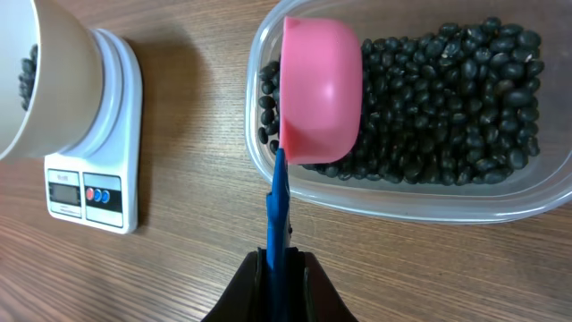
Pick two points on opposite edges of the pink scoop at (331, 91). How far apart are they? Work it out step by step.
Actual size ~ 3.6 cm
Edge pixels: (280, 90), (361, 93)
Size in pixels = sqrt((361 - 280)**2 + (93 - 90)**2) = 81 px
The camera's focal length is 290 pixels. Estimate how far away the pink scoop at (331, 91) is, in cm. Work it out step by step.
Depth = focal length * actual size / size in pixels = 290 * 3.6 / 81 = 12.9 cm
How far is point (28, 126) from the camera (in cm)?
22.4
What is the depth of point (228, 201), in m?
0.263
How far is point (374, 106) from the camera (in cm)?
18.5
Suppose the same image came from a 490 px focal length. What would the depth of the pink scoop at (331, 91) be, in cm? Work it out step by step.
Depth = focal length * actual size / size in pixels = 490 * 3.6 / 81 = 21.8 cm
